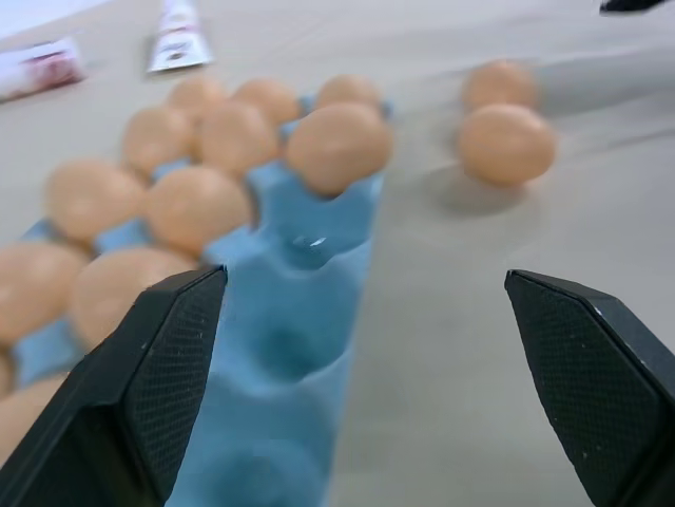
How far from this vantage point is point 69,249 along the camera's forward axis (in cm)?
16.0

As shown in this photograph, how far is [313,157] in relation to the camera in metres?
0.20

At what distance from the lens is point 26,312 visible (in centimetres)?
13.8

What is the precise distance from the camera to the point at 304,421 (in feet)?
0.40

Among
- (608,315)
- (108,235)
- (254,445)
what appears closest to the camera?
(608,315)

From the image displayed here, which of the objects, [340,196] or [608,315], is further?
[340,196]

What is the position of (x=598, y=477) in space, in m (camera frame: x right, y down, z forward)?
(0.043, 0.037, 0.068)

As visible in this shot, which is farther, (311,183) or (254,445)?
(311,183)

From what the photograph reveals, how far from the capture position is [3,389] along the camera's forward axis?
0.14 meters

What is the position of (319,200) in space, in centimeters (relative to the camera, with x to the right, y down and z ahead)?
(-0.9, -2.7, 20.3)

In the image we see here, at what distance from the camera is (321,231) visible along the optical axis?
0.620 ft

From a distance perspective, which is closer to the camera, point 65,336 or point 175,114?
point 65,336

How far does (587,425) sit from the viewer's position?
7.1cm

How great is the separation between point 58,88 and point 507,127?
1.474ft

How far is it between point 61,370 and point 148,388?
9.5cm

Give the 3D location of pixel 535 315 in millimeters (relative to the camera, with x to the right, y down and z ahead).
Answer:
(44, 13, 91)

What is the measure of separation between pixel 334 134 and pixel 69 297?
0.13 metres

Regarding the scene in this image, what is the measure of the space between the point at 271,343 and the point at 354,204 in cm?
7.6

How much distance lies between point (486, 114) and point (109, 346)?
21.2 centimetres

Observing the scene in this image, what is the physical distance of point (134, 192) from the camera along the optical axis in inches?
7.48

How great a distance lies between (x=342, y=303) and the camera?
6.03 inches

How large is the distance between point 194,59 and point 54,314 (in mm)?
357

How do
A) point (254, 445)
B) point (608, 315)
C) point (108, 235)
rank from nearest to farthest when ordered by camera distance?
point (608, 315) < point (254, 445) < point (108, 235)
